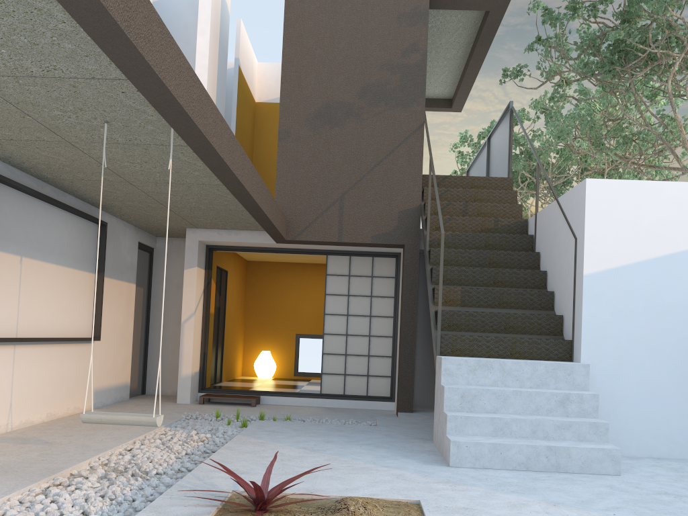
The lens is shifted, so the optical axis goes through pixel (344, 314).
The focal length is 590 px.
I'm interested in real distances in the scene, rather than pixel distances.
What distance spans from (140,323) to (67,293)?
7.13ft

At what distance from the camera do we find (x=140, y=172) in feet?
15.9

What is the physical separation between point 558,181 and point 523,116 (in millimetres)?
1659

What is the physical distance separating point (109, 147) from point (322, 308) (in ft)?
21.4

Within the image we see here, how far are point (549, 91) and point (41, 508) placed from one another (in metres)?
19.3

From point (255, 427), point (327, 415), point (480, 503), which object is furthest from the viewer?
point (327, 415)

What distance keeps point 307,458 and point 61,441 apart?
2.04 meters

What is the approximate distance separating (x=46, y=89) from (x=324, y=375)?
204 inches

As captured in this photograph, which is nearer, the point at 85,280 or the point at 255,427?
the point at 255,427

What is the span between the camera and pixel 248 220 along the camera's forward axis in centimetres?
670

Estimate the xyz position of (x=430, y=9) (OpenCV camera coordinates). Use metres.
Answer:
(1.13, -3.99, 7.77)

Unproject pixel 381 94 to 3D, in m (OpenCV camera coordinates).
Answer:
(0.45, -2.63, 7.11)

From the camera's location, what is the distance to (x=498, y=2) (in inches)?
285

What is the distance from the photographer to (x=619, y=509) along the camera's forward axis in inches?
125

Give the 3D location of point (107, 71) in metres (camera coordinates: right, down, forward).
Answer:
(-1.18, -1.21, 2.95)

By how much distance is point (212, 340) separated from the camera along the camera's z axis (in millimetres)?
8344

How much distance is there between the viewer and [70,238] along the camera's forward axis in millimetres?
5822

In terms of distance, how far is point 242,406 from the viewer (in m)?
7.36

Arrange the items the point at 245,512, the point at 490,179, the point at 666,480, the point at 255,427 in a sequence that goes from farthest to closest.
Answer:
the point at 490,179, the point at 255,427, the point at 666,480, the point at 245,512

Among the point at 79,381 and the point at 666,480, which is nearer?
the point at 666,480

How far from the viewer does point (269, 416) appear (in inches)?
259

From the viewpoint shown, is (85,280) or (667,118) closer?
(85,280)

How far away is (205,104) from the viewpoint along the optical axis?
11.1 ft
